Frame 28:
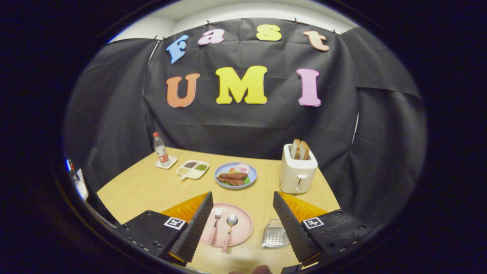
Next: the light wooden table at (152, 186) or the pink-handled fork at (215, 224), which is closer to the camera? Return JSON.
{"value": "pink-handled fork"}
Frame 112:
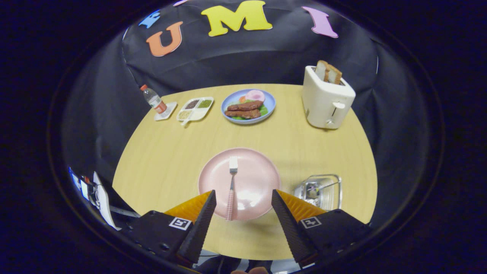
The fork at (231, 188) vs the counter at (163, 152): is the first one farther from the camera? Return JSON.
{"value": false}
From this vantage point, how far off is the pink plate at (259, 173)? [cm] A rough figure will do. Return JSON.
{"value_cm": 29}
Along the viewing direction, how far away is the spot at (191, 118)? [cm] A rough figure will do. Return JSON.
{"value_cm": 43}
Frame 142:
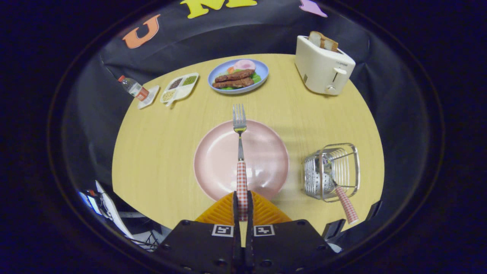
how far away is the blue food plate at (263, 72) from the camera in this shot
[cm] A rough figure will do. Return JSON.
{"value_cm": 35}
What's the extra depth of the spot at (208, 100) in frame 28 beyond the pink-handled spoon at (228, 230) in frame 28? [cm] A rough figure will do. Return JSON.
{"value_cm": 50}
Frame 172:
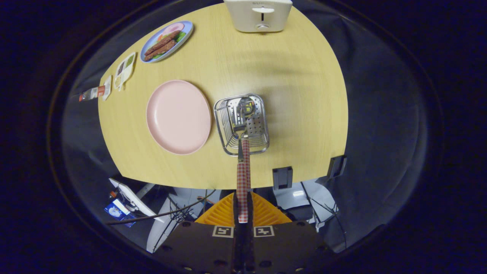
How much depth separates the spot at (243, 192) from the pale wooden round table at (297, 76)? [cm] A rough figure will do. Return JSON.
{"value_cm": 11}
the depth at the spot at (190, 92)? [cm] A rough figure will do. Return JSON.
{"value_cm": 25}
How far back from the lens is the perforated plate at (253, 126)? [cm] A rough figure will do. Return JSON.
{"value_cm": 27}
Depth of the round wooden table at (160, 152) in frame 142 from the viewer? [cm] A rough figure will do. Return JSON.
{"value_cm": 29}
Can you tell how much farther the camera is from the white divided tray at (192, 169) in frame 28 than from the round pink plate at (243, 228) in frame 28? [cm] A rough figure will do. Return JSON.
{"value_cm": 28}
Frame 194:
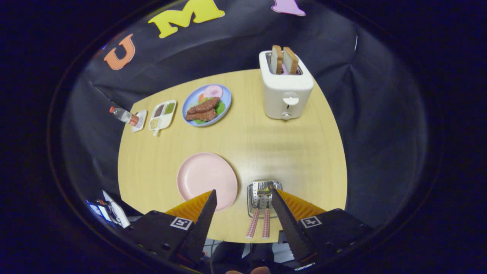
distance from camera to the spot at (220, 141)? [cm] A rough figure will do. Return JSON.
{"value_cm": 39}
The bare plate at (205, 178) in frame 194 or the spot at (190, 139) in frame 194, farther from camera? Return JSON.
{"value": "spot at (190, 139) in frame 194"}
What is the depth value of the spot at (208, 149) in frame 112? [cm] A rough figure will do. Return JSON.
{"value_cm": 36}
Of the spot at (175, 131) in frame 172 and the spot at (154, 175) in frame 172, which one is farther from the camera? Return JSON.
{"value": "spot at (154, 175) in frame 172"}
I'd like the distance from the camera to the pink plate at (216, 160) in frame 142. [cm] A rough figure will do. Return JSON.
{"value_cm": 26}
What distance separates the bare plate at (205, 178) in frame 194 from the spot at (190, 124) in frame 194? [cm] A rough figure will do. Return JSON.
{"value_cm": 21}
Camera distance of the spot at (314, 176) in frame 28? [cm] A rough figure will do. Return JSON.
{"value_cm": 54}
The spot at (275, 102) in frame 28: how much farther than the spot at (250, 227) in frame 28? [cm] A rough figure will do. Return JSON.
{"value_cm": 46}
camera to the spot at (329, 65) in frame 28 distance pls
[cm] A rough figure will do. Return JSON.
{"value_cm": 56}
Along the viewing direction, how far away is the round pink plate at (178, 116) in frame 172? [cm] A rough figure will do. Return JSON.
{"value_cm": 27}
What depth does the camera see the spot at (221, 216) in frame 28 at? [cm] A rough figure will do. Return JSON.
{"value_cm": 32}
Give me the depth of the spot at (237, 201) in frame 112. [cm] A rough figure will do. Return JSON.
{"value_cm": 25}
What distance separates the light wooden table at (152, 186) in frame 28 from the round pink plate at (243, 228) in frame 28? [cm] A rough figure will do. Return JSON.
{"value_cm": 44}
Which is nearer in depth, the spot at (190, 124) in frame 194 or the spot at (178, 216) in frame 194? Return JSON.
{"value": "spot at (178, 216) in frame 194"}
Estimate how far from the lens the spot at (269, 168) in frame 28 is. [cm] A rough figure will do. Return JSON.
{"value_cm": 63}
